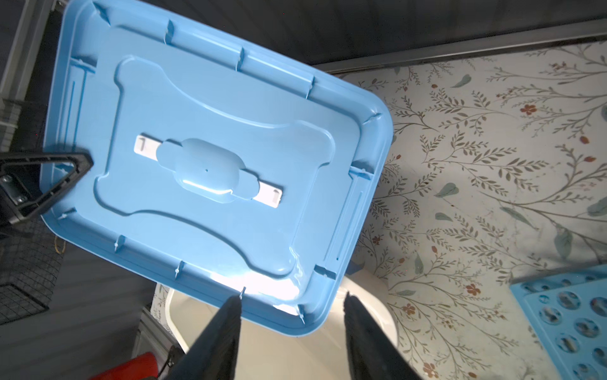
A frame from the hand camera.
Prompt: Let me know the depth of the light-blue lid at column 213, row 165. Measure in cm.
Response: The camera is 19.7 centimetres from the light-blue lid at column 213, row 165.

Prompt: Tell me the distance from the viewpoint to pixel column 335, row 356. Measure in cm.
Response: It's about 37.9 centimetres away.

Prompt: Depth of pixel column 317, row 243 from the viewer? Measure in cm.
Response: The camera is 20.0 centimetres from pixel column 317, row 243.

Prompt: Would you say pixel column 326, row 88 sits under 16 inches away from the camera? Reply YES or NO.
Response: YES

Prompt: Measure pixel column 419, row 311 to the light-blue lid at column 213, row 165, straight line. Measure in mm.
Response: approx 358 millimetres

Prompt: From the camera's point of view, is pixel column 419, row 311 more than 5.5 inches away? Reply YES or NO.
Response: YES

